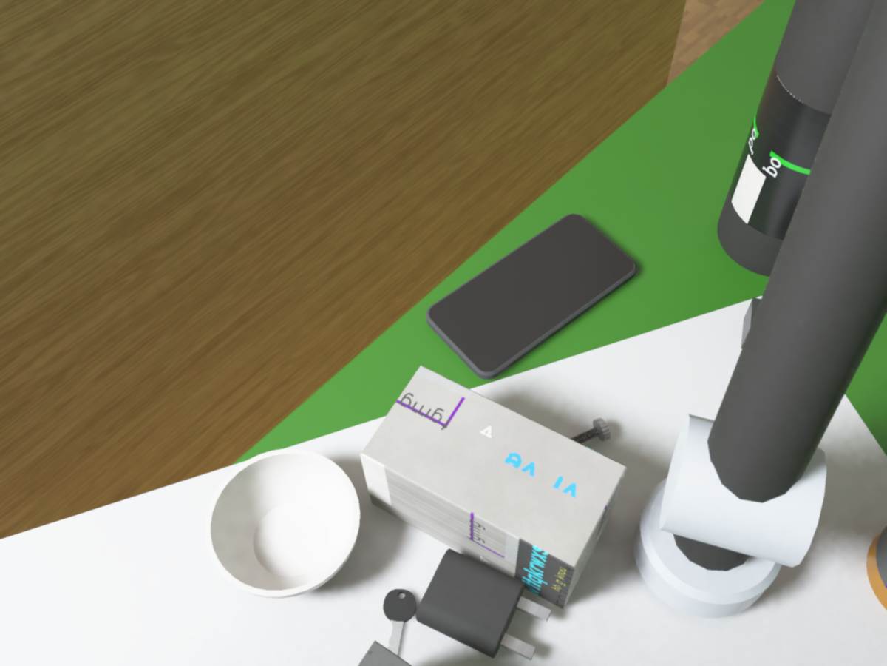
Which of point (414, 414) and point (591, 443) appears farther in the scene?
point (591, 443)

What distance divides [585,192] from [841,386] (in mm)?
338

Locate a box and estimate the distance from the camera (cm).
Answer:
[491, 483], 48.1 cm

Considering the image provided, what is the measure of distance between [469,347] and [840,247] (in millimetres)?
304

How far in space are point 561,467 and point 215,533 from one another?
0.198 metres

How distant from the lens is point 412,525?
541 mm

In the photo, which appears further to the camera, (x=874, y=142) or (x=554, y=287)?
(x=554, y=287)

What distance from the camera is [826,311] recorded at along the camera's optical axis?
344 millimetres

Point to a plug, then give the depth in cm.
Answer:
[476,605], 49.4 cm

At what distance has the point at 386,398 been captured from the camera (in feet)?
1.939

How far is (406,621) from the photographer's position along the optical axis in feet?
1.683

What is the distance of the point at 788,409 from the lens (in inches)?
14.99

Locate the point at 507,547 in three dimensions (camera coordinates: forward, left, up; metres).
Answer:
(0.483, -0.034, -0.113)

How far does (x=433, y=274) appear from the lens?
1.391m

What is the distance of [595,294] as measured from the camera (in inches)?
24.44

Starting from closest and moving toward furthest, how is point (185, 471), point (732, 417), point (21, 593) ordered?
point (732, 417) → point (21, 593) → point (185, 471)

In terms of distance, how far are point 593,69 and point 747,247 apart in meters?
0.842

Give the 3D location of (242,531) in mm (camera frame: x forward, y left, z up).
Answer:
(535, 118, -116)

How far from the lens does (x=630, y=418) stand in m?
0.578
